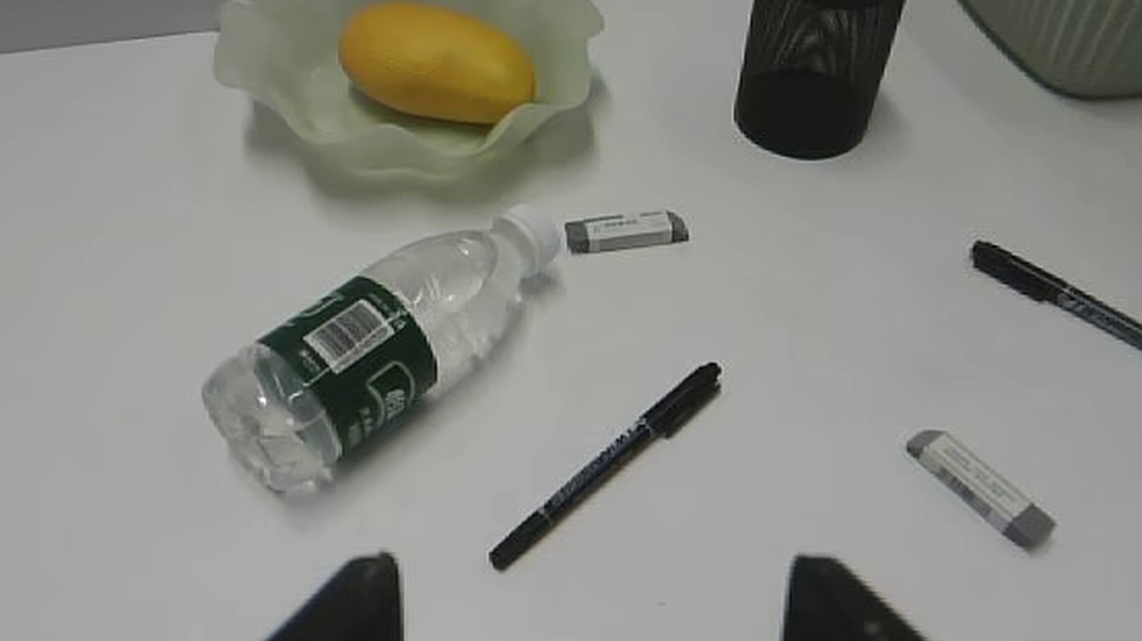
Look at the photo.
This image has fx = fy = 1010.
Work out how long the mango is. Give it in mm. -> 112
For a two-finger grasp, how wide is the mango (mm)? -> 61
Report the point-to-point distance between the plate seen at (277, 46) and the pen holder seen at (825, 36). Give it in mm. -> 301
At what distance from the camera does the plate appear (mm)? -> 576
